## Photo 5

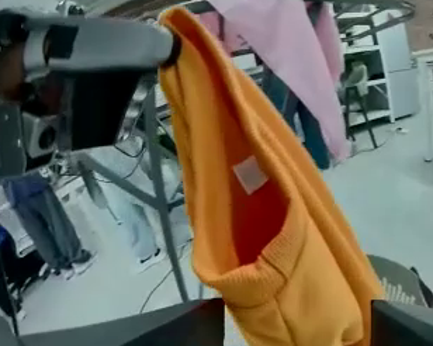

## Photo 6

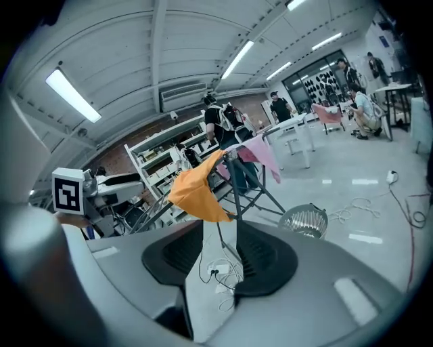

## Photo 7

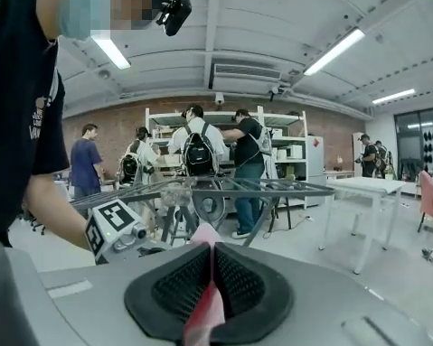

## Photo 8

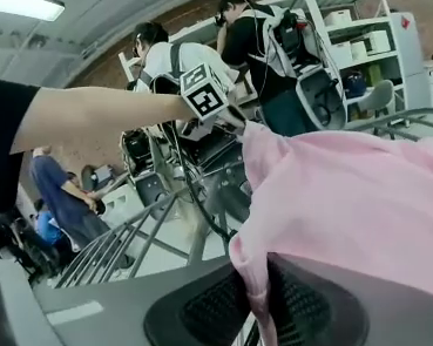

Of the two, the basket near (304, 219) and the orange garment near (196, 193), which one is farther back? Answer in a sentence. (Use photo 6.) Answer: Comparing the basket near (304, 219) with the orange garment near (196, 193), the object at greater depth is the basket.
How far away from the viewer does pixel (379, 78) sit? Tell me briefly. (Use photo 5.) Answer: Along the camera's viewing axis, pixel (379, 78) is 203.6 cm out.
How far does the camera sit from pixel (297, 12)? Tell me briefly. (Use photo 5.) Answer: Along the camera's viewing axis, pixel (297, 12) is 34.6 cm out.
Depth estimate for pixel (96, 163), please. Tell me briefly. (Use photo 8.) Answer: Measured from the camera, pixel (96, 163) is 292.0 cm away.
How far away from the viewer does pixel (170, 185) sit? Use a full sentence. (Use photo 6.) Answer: The distance between the camera and pixel (170, 185) comes out to 201.6 cm.
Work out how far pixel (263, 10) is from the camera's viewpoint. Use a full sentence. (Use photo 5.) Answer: The distance between the camera and pixel (263, 10) comes out to 35.2 cm.
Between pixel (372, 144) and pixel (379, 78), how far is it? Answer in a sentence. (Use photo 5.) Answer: The real-world distance between pixel (379, 78) and pixel (372, 144) is approximately 108.4 cm.
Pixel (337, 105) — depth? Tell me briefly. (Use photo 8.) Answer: From the lens, pixel (337, 105) is about 95.3 cm away.
